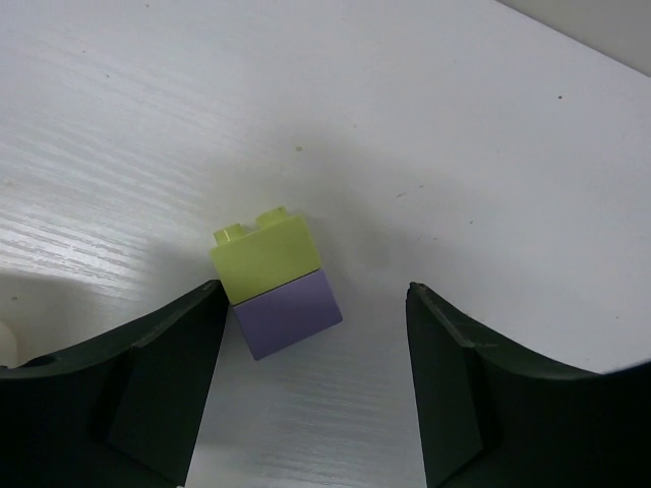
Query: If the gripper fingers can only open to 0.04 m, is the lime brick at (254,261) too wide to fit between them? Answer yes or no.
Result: No.
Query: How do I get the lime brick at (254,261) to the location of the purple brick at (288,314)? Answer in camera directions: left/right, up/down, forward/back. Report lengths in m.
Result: 0.011 m right, 0.018 m down, 0.002 m forward.
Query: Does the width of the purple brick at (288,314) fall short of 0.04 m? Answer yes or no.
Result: Yes.
